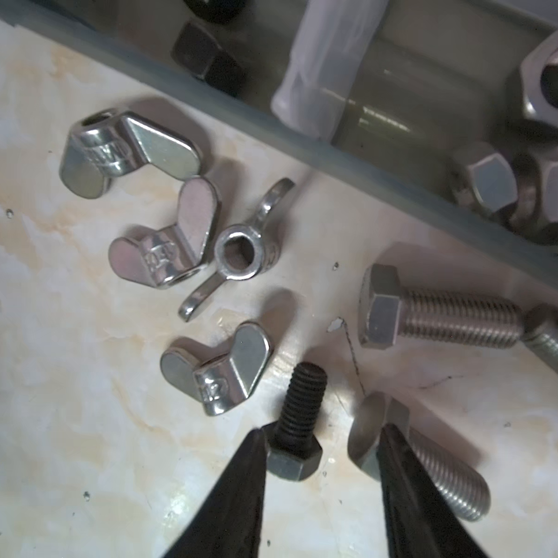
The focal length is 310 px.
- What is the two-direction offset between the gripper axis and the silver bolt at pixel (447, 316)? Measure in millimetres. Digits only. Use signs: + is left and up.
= (-37, 33)
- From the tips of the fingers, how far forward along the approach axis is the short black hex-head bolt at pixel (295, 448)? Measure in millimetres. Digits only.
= 12
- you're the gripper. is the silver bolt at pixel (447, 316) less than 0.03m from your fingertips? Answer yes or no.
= No
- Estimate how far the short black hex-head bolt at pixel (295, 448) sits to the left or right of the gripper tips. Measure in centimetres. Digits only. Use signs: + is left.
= 1.2
